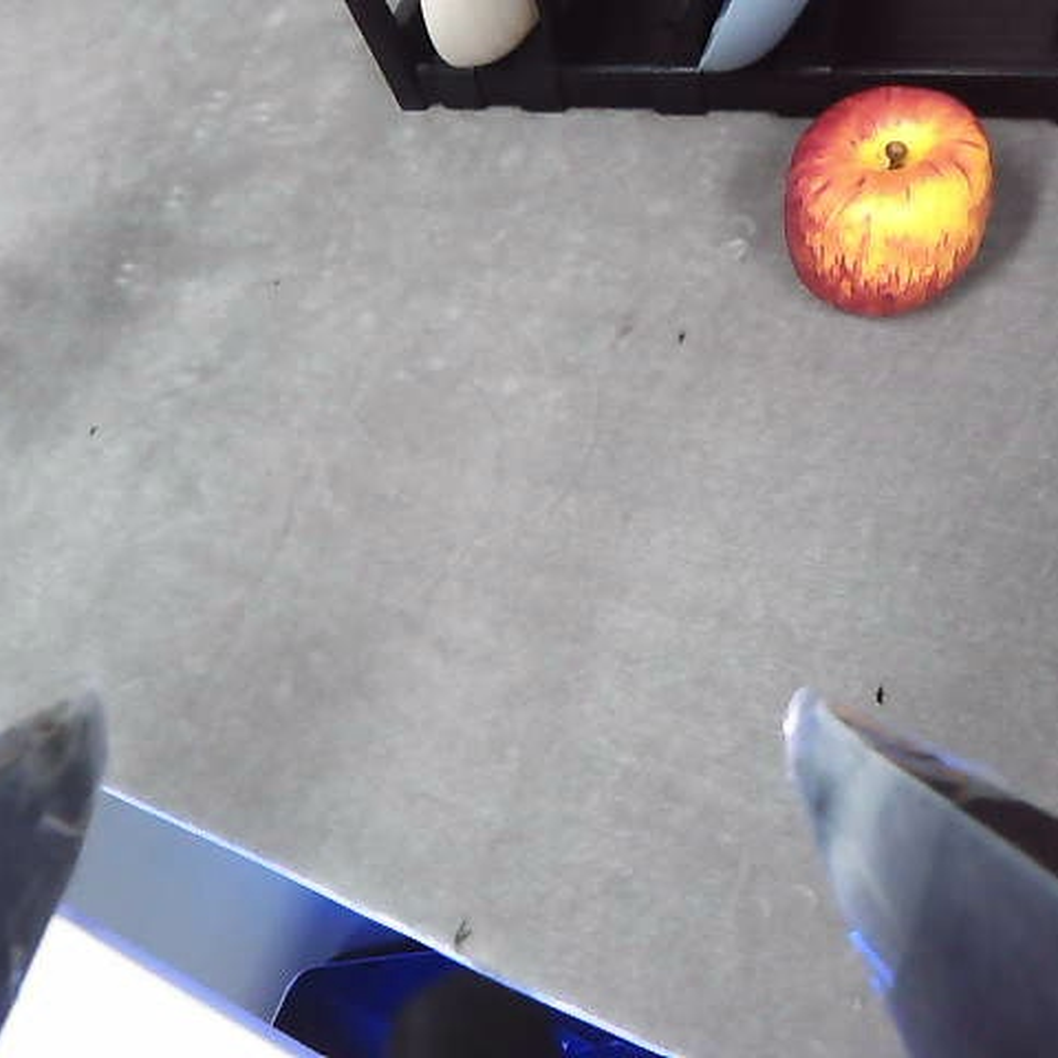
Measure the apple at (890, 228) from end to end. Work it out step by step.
Actual span ≈ 7.9 cm
Endpoints: (890, 87), (890, 314)
Span in the image = 314 - 87 = 227 px
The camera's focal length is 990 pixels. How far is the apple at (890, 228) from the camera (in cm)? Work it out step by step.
Distance = focal length × actual span / span in the image = 990 × 7.9 / 227 = 34.5 cm
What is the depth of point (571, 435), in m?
0.419
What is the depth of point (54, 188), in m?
0.630
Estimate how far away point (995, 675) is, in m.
0.325
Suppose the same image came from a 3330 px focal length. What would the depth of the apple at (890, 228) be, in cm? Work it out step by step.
Distance = focal length × actual span / span in the image = 3330 × 7.9 / 227 = 115.9 cm
